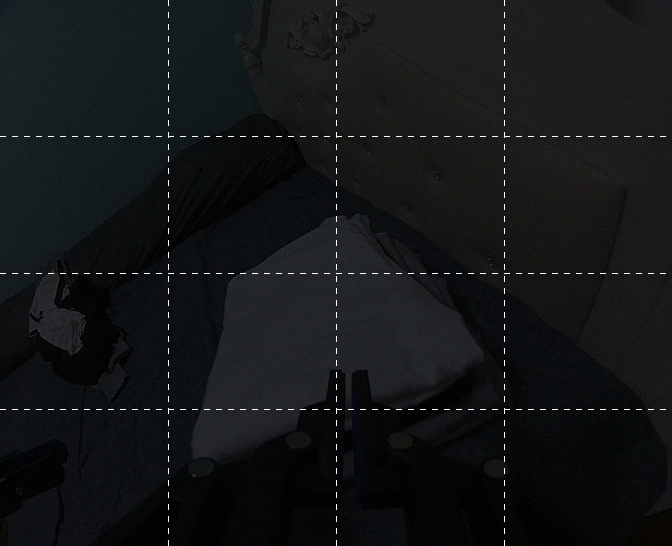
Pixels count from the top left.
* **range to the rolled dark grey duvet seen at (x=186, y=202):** 802 mm.
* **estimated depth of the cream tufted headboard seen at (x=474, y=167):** 303 mm.
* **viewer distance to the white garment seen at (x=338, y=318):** 249 mm.
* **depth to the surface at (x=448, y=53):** 245 mm.
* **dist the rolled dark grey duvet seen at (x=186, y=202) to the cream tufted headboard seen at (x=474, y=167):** 766 mm.
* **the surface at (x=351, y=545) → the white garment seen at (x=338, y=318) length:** 219 mm.
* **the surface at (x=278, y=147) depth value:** 808 mm.
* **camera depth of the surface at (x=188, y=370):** 473 mm.
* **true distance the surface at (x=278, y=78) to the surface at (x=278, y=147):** 199 mm.
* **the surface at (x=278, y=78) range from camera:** 707 mm.
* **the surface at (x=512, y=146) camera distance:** 240 mm.
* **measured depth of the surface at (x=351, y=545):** 206 mm.
